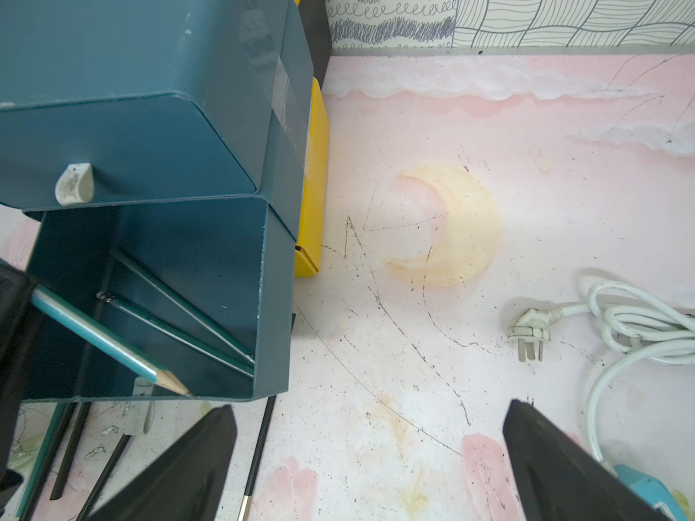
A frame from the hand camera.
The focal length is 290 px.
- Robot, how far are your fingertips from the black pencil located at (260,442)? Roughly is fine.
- roughly 9 inches
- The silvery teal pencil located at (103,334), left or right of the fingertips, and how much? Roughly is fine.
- 5 inches to the left
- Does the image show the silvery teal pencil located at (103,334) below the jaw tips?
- no
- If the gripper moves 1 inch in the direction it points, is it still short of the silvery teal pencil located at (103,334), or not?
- yes
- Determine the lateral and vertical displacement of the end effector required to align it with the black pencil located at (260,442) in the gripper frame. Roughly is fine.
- 4 inches to the left / 7 inches down
